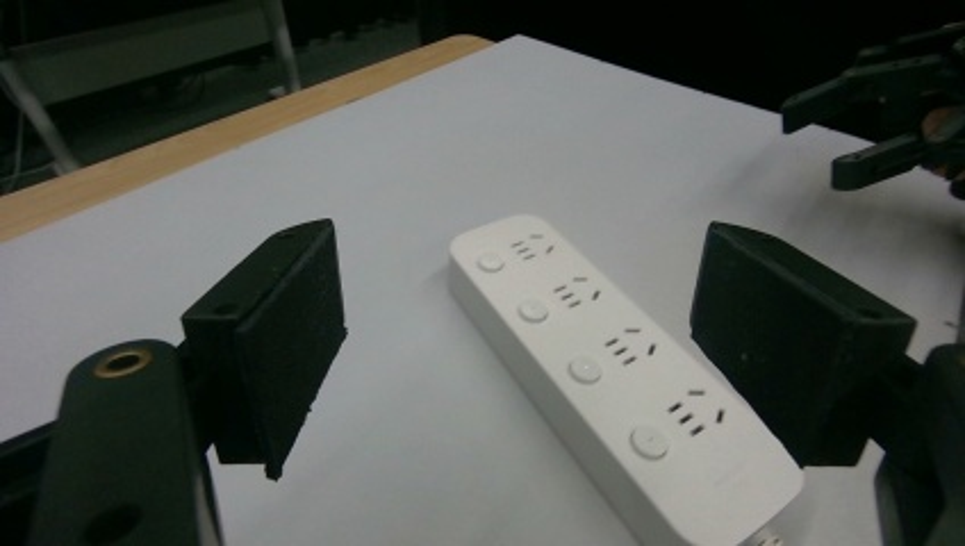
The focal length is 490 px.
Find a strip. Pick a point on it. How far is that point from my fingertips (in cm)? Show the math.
Where the fingertips would meet: pixel (527, 301), depth ≈ 11.2 cm
Strip: pixel (615, 365), depth ≈ 23.2 cm
Forward = object depth - fingertip depth = 23.2 - 11.2 = 12.0 cm
Right of the fingertips ≈ 5.3 cm
Down from the fingertips ≈ 3.7 cm
Straight-line distance = sqrt(forward^2 + right^2 + down^2) = sqrt(12.0^2 + 5.3^2 + 3.7^2) = 13.6 cm
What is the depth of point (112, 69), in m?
1.458
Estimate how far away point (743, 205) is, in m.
0.383
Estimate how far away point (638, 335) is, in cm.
24.6
